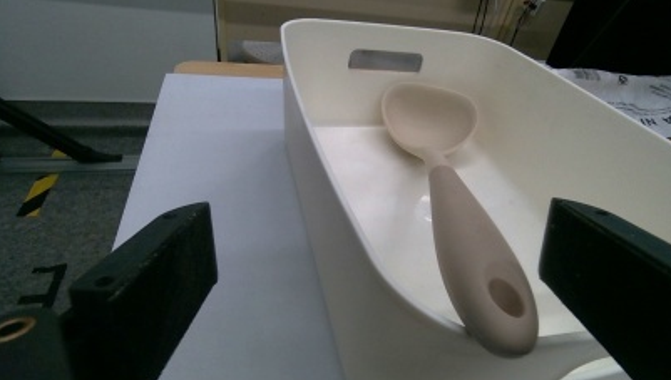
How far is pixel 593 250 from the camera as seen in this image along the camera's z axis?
0.259 ft

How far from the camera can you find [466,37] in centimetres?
32.5

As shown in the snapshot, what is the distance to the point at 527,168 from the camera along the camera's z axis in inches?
11.46

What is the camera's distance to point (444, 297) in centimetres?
21.3

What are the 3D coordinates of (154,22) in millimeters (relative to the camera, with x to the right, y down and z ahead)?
(-609, -564, 1229)

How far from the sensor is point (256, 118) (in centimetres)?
34.7

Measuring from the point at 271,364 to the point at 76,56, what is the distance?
1.465 meters

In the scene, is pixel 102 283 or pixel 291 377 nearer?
pixel 102 283

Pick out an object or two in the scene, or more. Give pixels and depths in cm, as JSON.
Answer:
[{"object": "white tub", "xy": [320, 161], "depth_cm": 14.3}, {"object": "spoon", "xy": [454, 220], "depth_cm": 12.5}]

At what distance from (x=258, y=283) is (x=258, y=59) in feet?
5.836

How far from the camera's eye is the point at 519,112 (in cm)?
29.9

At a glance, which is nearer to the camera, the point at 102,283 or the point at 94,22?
the point at 102,283

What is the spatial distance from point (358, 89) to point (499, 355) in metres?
0.283

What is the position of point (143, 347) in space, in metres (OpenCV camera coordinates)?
(-0.034, 0.028, 0.064)

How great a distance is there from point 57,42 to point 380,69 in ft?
4.404

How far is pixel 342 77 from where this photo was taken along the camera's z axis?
321 mm

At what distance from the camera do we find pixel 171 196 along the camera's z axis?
25.0 centimetres

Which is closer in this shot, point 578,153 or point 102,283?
point 102,283
